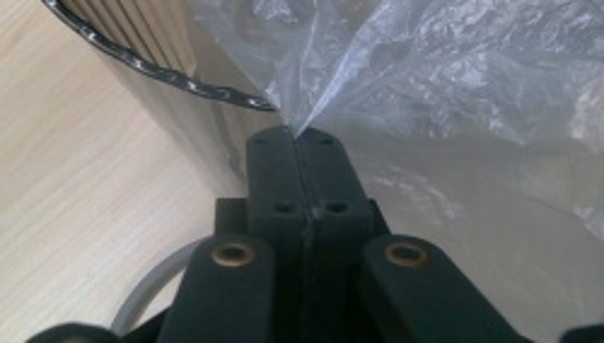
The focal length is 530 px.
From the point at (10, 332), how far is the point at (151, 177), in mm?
It comes to 138 millimeters.

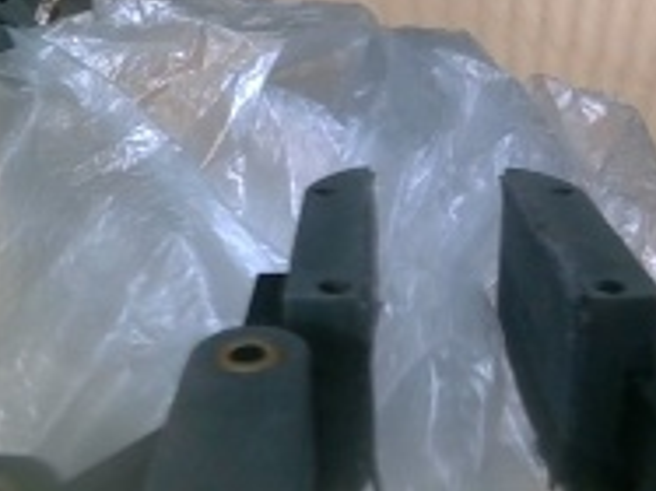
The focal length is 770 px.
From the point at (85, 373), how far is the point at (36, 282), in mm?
It comes to 20 millimeters.

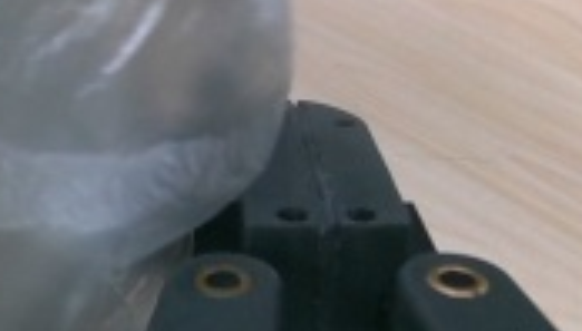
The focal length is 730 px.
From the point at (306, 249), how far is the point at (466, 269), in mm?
It comes to 17 millimeters.

